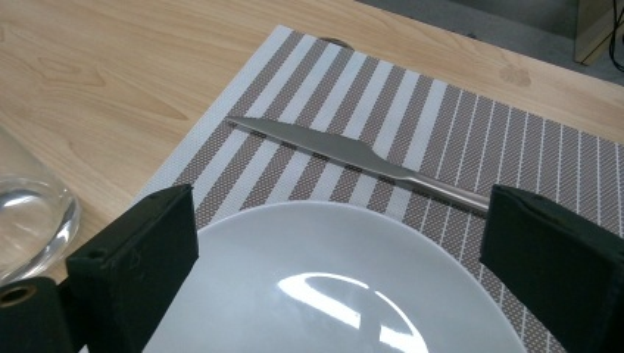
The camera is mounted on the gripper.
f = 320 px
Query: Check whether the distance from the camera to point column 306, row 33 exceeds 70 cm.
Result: No.
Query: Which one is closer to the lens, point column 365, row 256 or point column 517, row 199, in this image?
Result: Point column 517, row 199.
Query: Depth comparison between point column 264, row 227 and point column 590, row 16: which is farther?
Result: Point column 590, row 16.
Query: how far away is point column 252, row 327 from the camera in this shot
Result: 15.6 cm.
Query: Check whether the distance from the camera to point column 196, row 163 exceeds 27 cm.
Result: No.
